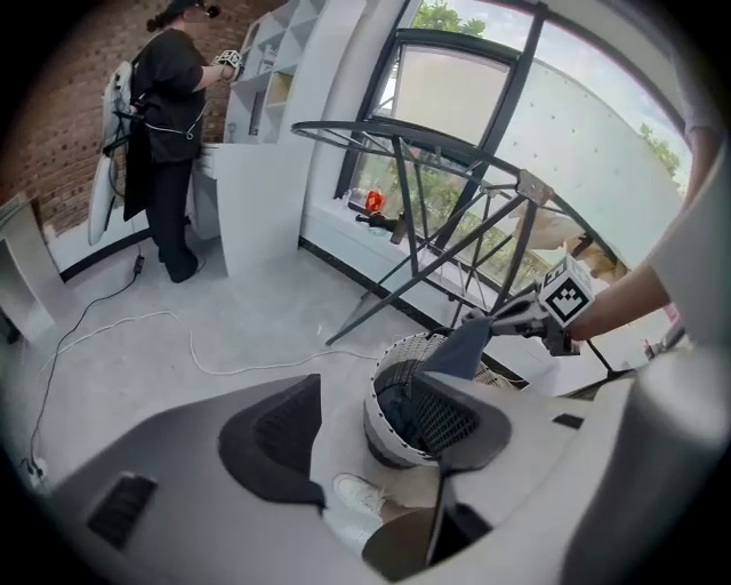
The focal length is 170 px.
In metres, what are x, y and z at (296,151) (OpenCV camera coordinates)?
(-0.408, -0.843, 0.818)

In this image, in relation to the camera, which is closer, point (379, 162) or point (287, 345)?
point (287, 345)

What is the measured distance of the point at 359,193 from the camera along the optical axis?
1349 mm

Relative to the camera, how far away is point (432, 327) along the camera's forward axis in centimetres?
109.5

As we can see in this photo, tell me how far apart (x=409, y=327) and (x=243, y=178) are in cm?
129.0

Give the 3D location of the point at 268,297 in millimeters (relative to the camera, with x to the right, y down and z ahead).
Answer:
(-547, 28, 911)

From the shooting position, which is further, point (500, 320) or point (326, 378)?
point (326, 378)

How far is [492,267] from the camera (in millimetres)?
1082

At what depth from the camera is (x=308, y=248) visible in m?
1.379

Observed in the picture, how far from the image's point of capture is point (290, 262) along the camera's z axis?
1.214 m

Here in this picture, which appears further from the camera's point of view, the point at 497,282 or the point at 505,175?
the point at 497,282

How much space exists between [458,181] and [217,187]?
1.383m

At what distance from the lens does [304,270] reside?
1.196m

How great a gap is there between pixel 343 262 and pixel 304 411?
4.032 ft

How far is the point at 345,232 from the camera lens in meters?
1.136

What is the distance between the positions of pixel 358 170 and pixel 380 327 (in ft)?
4.051

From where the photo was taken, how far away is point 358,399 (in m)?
0.663
